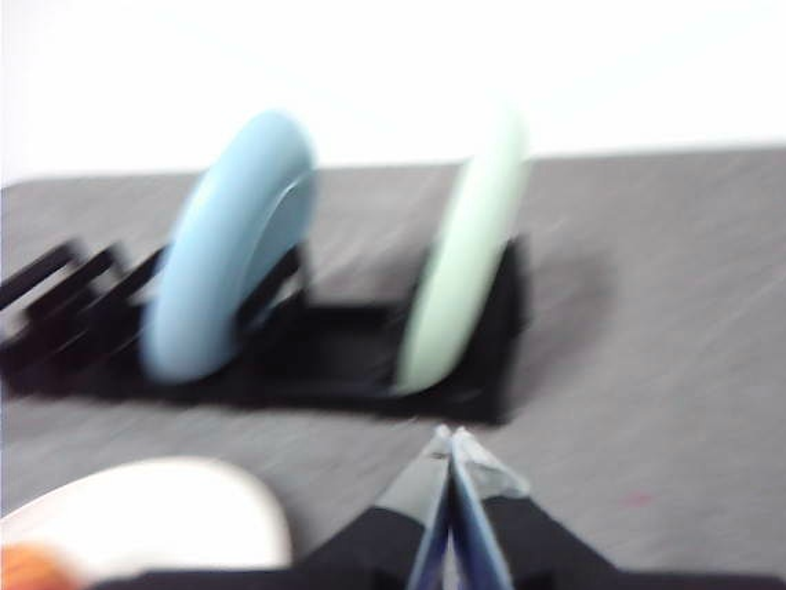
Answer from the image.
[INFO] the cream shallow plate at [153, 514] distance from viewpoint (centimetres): 36.0
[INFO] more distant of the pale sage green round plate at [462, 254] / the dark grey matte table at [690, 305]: dark grey matte table
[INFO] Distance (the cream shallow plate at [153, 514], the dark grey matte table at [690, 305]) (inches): 15.6
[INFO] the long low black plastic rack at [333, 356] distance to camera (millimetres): 483
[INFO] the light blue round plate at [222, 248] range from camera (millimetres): 354
